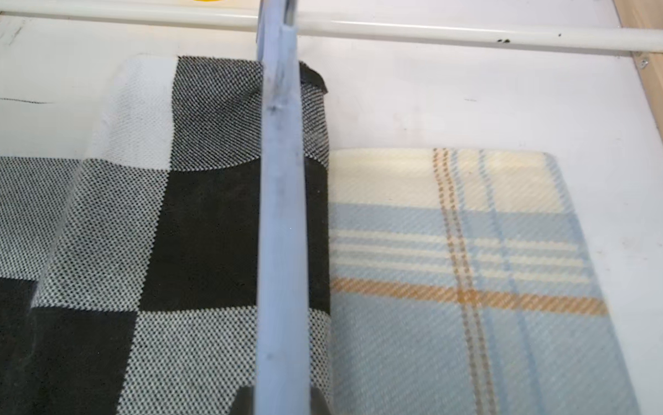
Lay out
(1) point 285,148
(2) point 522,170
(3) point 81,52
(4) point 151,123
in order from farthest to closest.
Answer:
(3) point 81,52, (2) point 522,170, (4) point 151,123, (1) point 285,148

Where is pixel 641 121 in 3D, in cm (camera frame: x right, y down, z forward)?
(19.7, -5.3, 27.6)

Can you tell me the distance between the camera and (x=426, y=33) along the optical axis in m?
0.302

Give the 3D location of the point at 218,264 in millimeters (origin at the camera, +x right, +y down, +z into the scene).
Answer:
(-55, 25, 174)

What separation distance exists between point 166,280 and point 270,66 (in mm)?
113

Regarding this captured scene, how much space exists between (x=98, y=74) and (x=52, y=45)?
0.233ft

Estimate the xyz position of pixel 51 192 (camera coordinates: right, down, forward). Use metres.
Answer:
(-0.169, -0.008, 0.201)

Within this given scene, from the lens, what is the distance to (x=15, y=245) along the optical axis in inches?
7.28

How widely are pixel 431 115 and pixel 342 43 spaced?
3.78 inches

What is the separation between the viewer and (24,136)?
0.233 meters

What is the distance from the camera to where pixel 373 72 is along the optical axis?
0.293 m

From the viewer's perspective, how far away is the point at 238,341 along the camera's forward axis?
0.156 metres

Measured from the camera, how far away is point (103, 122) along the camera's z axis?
198mm

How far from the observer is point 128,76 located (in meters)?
0.213

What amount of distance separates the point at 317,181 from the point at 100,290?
0.119m

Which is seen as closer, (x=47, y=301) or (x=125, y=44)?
(x=47, y=301)

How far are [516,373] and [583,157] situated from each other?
14.6cm

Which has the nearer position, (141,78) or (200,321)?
(200,321)

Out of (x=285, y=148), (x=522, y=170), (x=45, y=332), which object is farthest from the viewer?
(x=522, y=170)

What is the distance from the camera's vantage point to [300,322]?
79 mm

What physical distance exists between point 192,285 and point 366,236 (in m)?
0.095

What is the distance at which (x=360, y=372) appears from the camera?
0.177 metres

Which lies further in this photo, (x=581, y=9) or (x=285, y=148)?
(x=581, y=9)
